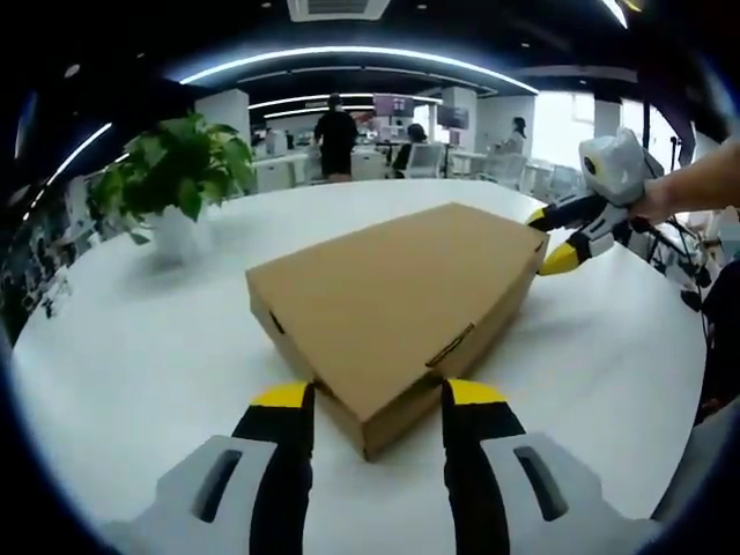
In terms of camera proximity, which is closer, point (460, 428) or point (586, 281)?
point (460, 428)

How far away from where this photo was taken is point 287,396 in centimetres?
9.1

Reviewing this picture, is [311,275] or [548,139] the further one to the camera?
[548,139]

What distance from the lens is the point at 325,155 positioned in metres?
2.458

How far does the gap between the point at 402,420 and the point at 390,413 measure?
26mm

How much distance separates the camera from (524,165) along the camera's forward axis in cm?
253.3

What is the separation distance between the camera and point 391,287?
0.147 meters

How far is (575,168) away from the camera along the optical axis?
3.281 m

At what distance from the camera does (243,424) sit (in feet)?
0.218

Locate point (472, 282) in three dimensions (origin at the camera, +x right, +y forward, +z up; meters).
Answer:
(0.060, 0.151, -0.005)

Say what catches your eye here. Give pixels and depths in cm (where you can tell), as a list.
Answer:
- closed brown cardboard shoe box (393,303): 13.5 cm
- round white table (139,347)
- white pot (174,237): 35.7 cm

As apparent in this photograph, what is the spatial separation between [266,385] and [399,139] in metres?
3.548

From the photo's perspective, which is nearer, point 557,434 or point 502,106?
point 557,434

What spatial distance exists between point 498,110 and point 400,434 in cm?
700.7

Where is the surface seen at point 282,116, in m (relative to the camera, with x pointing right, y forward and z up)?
(-2.564, 5.127, 4.237)

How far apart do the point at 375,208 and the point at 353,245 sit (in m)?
0.450

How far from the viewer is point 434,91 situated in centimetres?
514.9

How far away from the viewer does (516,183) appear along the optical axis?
8.707ft
